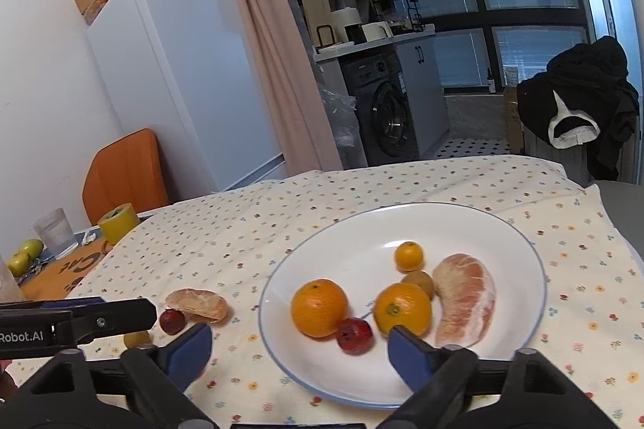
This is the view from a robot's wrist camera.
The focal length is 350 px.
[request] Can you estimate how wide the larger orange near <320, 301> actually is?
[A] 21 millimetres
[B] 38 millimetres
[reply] B
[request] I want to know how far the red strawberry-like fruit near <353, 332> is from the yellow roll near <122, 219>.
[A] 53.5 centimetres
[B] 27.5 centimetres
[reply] A
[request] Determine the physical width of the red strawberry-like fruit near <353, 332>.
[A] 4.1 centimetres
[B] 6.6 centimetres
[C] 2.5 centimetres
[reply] C
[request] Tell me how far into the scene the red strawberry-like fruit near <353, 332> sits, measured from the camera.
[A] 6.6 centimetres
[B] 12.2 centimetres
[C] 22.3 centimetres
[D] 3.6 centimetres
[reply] C
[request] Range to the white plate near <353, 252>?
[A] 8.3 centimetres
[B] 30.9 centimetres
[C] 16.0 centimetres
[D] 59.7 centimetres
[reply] B
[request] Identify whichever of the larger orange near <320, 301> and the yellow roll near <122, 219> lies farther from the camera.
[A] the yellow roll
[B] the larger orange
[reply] A
